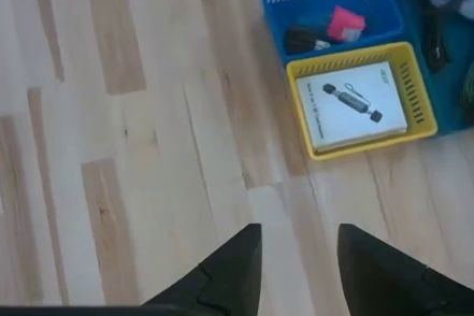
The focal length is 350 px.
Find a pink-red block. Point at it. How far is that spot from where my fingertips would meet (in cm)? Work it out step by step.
Where the fingertips would meet: at (301, 236), depth ≈ 10.9 cm
Pink-red block: at (345, 26), depth ≈ 42.9 cm
Forward = object depth − fingertip depth = 42.9 − 10.9 = 32.0 cm
Right of the fingertips ≈ 8.6 cm
Down from the fingertips ≈ -20.5 cm
Total distance = √(forward² + right² + down²) = √(32.0² + 8.6² + (-20.5)²) = 39.0 cm
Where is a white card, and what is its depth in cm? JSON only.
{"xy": [354, 94], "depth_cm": 40.8}
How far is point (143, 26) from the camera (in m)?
0.43
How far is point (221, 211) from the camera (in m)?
0.41
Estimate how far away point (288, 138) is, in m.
0.43
